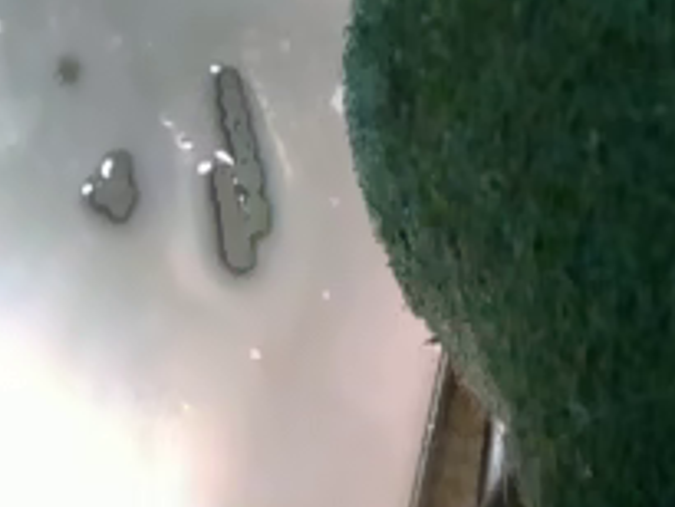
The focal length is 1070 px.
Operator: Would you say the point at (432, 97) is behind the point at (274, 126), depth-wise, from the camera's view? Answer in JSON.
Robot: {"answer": false}
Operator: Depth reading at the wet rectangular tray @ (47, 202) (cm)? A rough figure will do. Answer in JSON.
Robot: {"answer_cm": 23}
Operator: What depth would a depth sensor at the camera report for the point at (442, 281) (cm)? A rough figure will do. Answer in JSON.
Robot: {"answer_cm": 8}
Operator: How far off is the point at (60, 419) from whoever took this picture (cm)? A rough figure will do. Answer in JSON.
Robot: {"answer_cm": 25}
